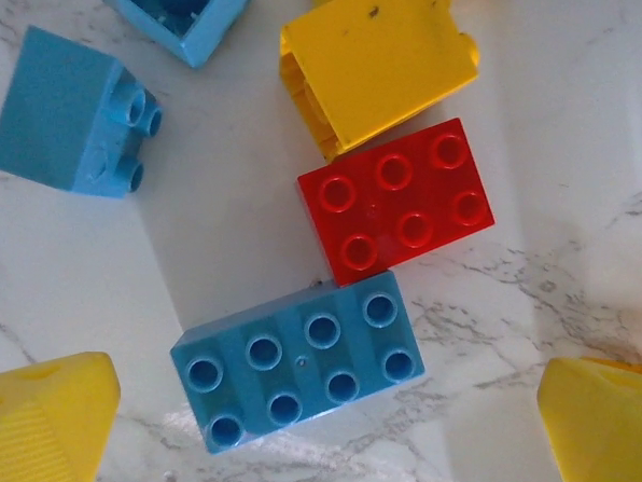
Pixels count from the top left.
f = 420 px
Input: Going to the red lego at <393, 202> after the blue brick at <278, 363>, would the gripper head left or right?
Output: right
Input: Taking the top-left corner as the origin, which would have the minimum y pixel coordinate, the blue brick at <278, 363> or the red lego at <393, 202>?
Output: the red lego
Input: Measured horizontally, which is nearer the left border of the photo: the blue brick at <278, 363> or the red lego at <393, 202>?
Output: the blue brick
